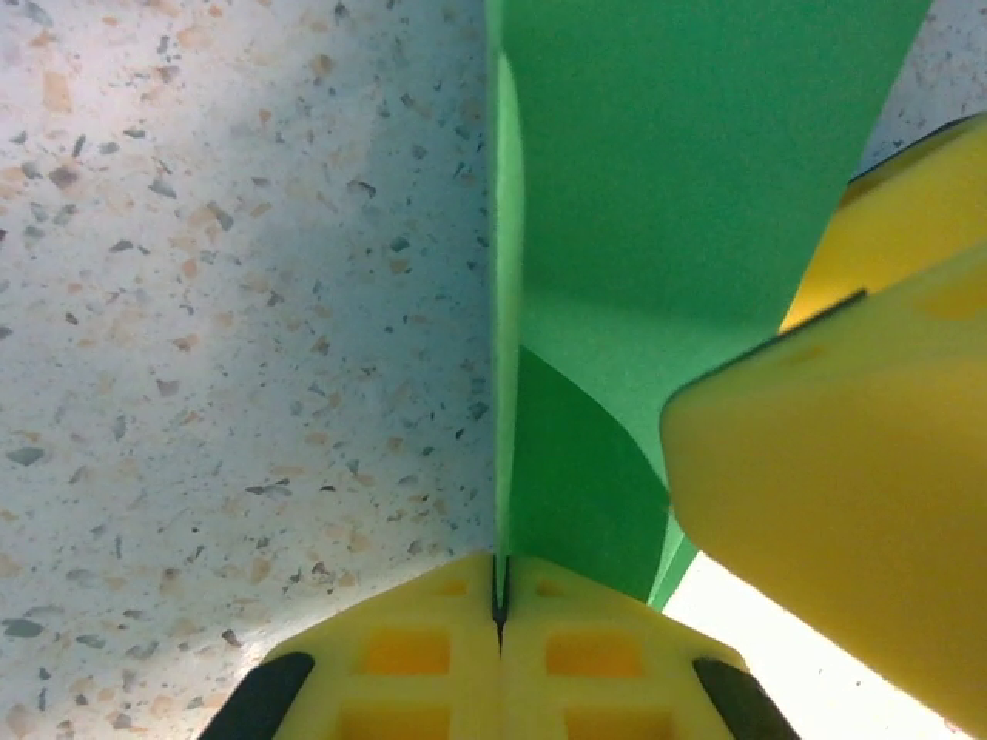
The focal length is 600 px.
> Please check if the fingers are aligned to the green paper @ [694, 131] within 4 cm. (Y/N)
N.
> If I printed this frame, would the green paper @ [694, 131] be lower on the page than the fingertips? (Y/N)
N.
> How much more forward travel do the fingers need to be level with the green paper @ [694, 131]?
39 mm.
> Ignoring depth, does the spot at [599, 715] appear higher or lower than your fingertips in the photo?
Lower.
